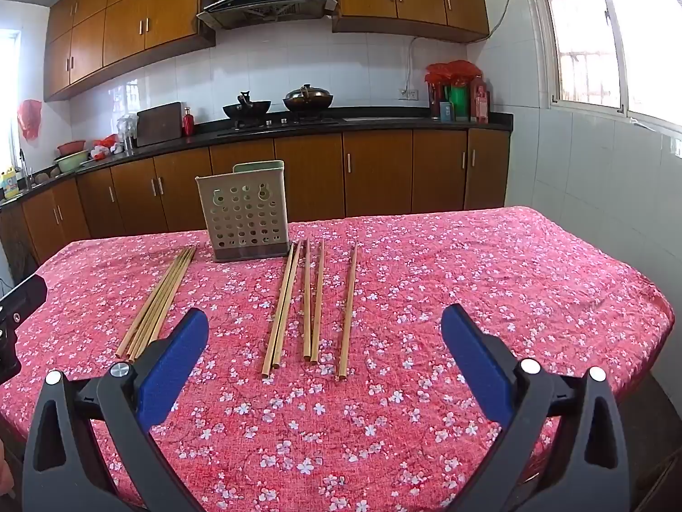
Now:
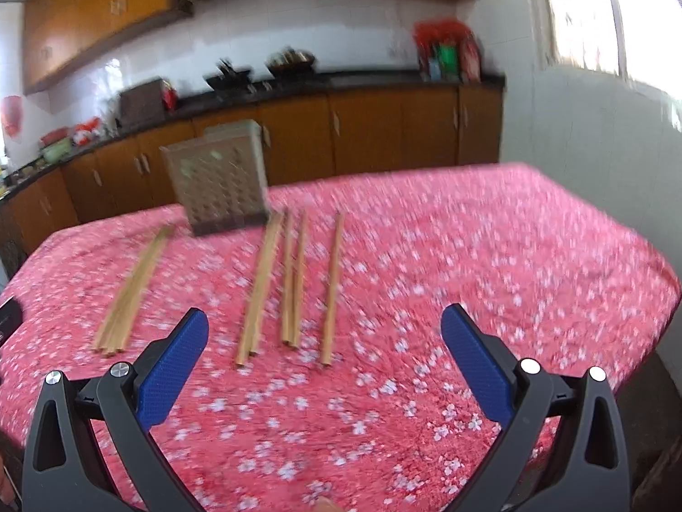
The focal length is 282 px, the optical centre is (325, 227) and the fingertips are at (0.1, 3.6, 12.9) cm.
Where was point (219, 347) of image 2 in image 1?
[243, 360]
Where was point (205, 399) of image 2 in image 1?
[230, 403]
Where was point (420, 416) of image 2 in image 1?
[423, 422]
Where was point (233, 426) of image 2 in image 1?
[255, 427]
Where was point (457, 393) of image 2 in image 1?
[455, 404]
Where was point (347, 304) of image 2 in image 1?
[360, 327]
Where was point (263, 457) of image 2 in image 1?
[283, 454]
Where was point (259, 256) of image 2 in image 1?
[280, 282]
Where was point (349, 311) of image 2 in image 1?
[362, 334]
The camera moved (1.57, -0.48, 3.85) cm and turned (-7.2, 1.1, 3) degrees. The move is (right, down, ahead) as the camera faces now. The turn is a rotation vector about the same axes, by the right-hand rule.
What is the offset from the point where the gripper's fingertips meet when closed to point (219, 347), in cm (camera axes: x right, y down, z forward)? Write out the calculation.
Same point in image 1: (243, 360)
Lens distortion: too large to triangulate
Depth ≈ 22.4 cm
Right of the camera ≈ -9.6 cm
Down from the camera ≈ 10.8 cm
Offset = (right, down, depth) - fingertips = (-9.6, 10.8, 22.4) - (0.1, 3.6, 12.9) = (-9.7, 7.2, 9.5) cm
Between the fingers? no
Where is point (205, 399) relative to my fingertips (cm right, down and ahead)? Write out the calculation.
Same point in image 1: (230, 403)
Lens distortion: large, but it has little effect on this depth
Without the rotation = (230, 403) rotated by (7.2, -1.1, -3) degrees = (238, 362)
Shift in y = 362 - 399 = -37 px
Pixels from centre = 362 - 227 = 135 px
Depth = (focal length * move down - pixels from centre * move ahead) / shift = (282 * (-0.48) - 135 * 3.85) / (-37) = (-135.36 - 519.75) / (-37) = -655.11 / (-37) = 17.7 cm
Right of the camera ≈ -9.5 cm
Down from the camera ≈ 13.5 cm
Offset = (right, down, depth) - fingertips = (-9.5, 13.5, 17.7) - (0.1, 3.6, 12.9) = (-9.6, 9.9, 4.8) cm
Between the fingers? no
